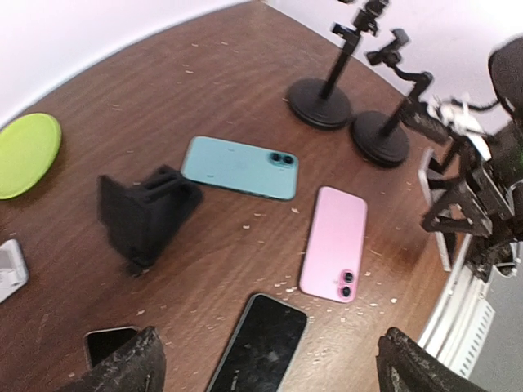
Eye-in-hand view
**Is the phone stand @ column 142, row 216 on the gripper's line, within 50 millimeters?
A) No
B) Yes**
A

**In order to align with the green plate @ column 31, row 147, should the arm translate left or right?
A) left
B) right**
A

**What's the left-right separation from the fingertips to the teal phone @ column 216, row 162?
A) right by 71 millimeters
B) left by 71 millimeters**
B

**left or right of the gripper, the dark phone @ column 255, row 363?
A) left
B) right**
A

